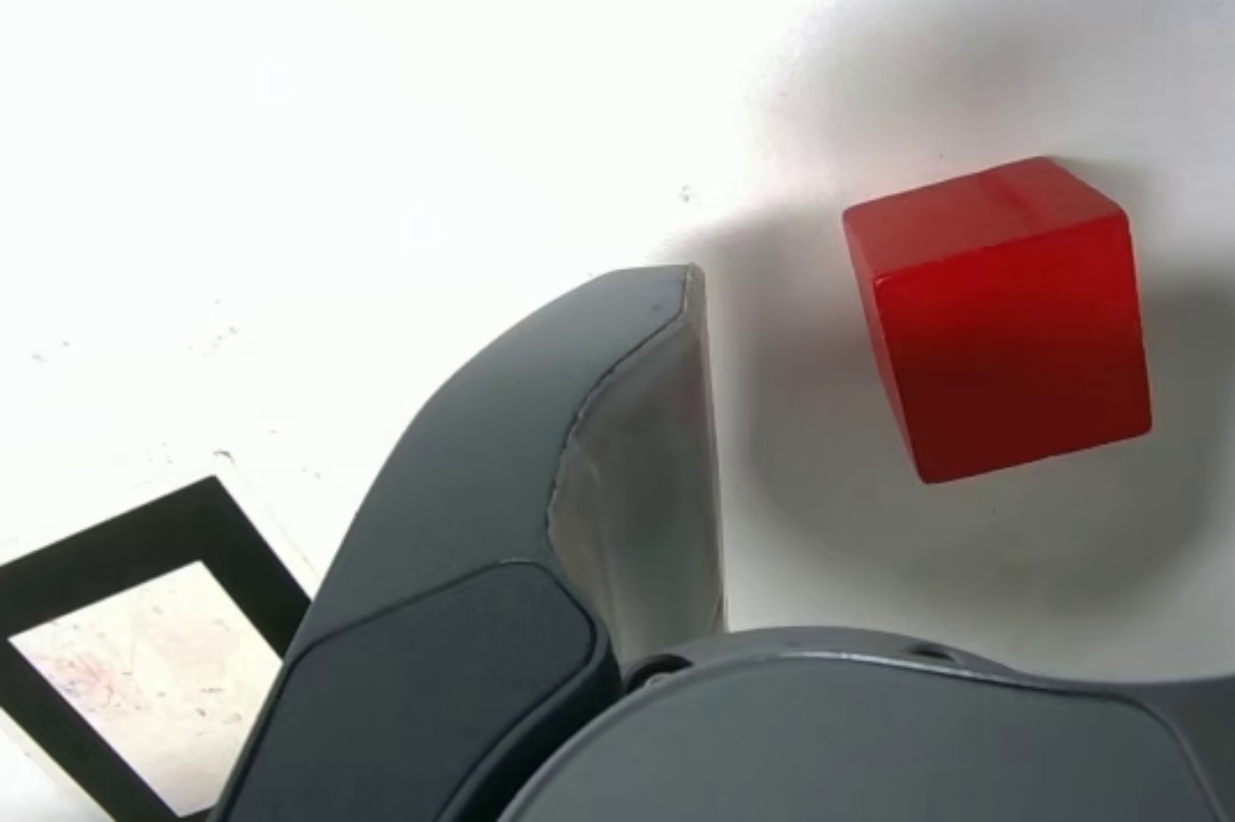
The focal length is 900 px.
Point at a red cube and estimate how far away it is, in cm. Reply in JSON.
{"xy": [1014, 323], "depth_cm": 14.1}
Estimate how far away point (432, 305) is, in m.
0.187
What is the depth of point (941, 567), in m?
0.210
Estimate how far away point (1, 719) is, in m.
0.238
